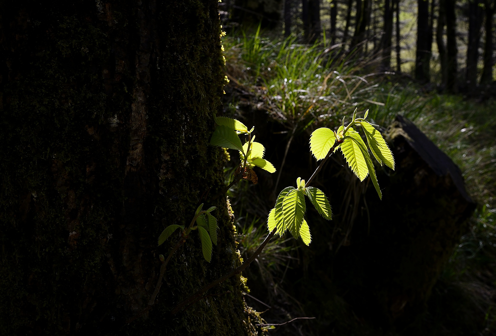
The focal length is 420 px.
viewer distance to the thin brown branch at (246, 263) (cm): 43.7
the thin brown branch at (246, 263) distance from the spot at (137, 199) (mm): 131
